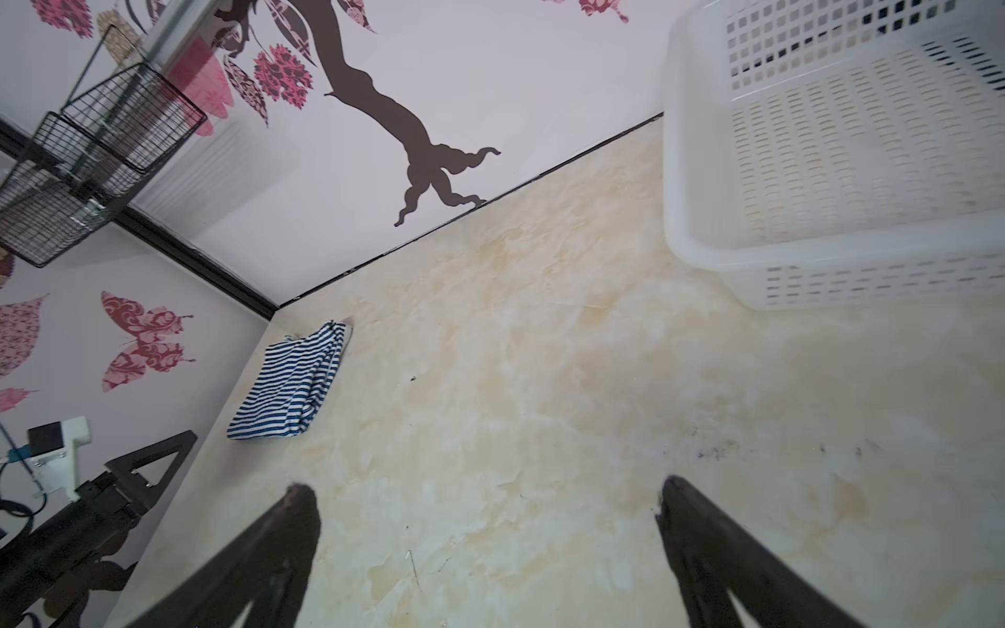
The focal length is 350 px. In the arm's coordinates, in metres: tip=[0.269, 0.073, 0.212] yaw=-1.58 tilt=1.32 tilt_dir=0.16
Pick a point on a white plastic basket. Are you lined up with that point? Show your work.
White plastic basket: pixel (870, 278)
Where the gripper would land if lowered straight down: (660, 604)
Error right in the picture ≈ 0.173 m
Error up in the picture ≈ 0.120 m
Picture right, in the arm's axes = (cos(yaw), sin(yaw)) = (cos(-1.58), sin(-1.58)) = (-0.009, -1.000)
Picture up, in the arm's axes = (-sin(yaw), cos(yaw)) = (1.000, -0.009)
Move = error right × picture right + error up × picture up = 0.173 × (-0.009, -1.000) + 0.120 × (1.000, -0.009) = (0.118, -0.174) m
Target = tip + move = (0.269, 0.073) + (0.118, -0.174) = (0.387, -0.101) m
Distance to move = √(0.118² + (-0.174)²) = 0.210 m
Lined up (within 0.02 m)? 0.210 ≥ 0.02, so no
